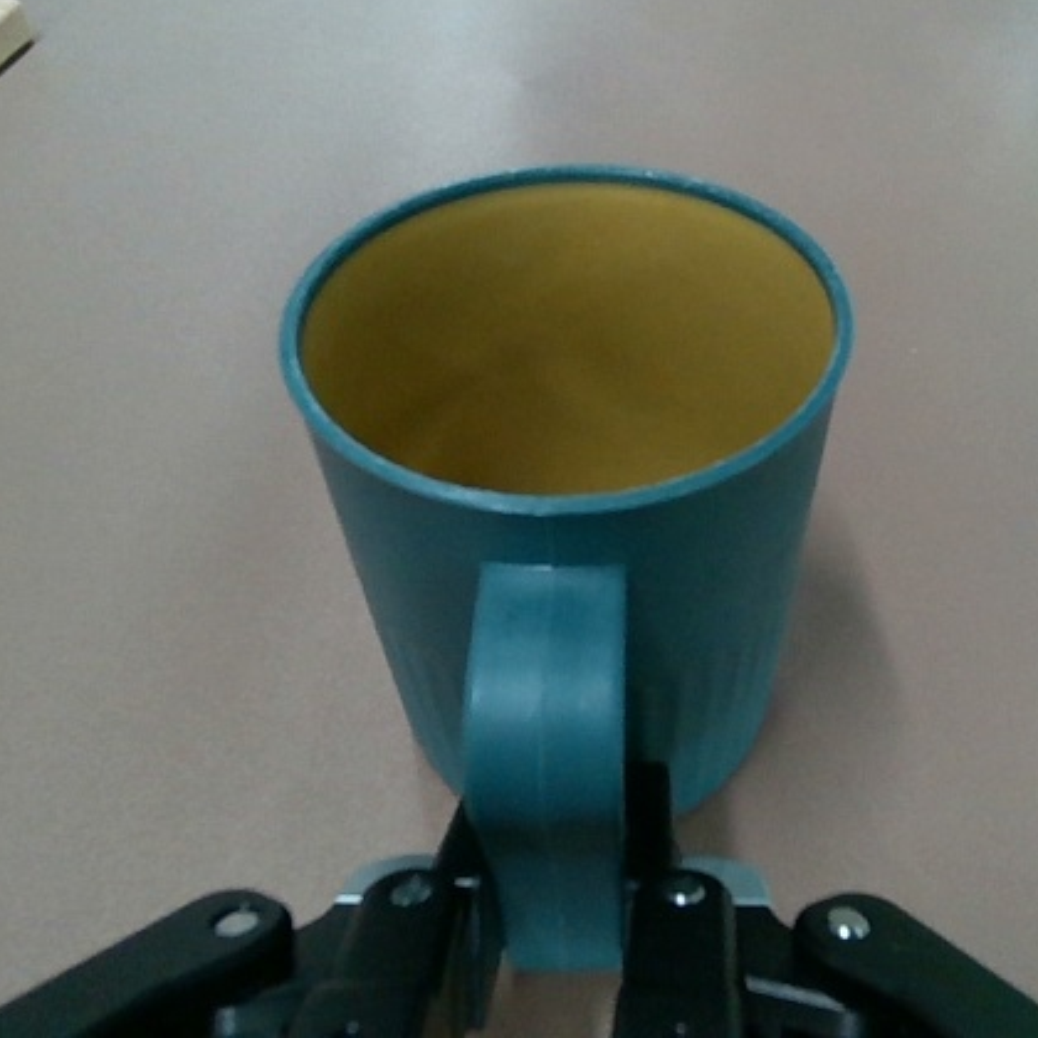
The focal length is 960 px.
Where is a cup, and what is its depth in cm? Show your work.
Pixel: (562, 376)
Edges: (507, 174), (725, 778)
Apparent size = √((725 − 507)² + (778 − 174)²) = 642 px
Physical size ≈ 11.1 cm
Distance from the camera = focal length × physical size / apparent size = 960 × 11.1 / 642 = 16.6 cm
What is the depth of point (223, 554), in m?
0.218
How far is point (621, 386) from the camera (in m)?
0.167
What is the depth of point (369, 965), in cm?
9.8
